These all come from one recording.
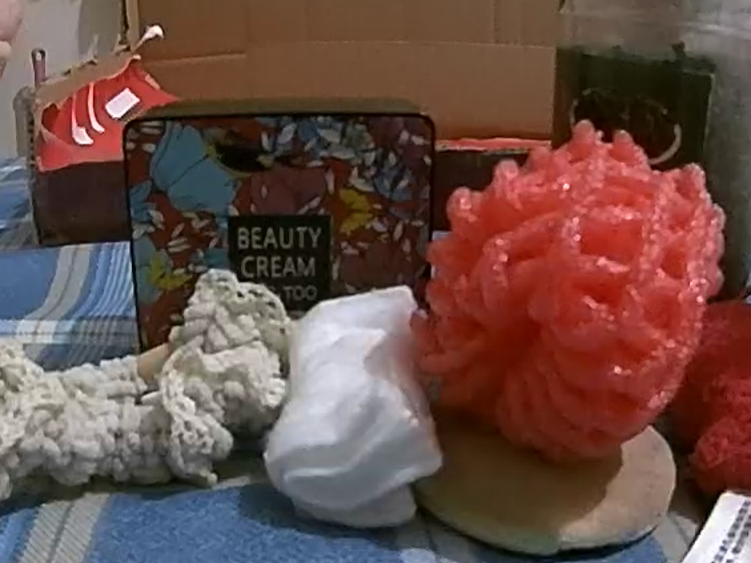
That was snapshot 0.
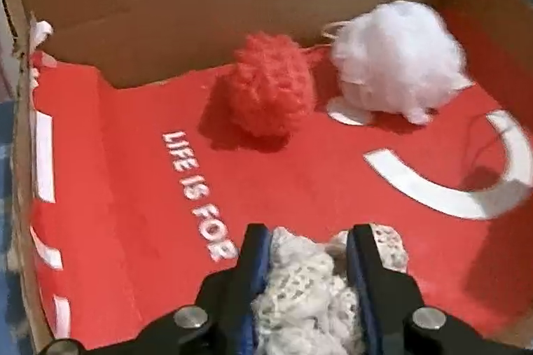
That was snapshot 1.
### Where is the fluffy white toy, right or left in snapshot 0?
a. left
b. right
a

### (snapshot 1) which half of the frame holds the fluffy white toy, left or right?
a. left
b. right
b

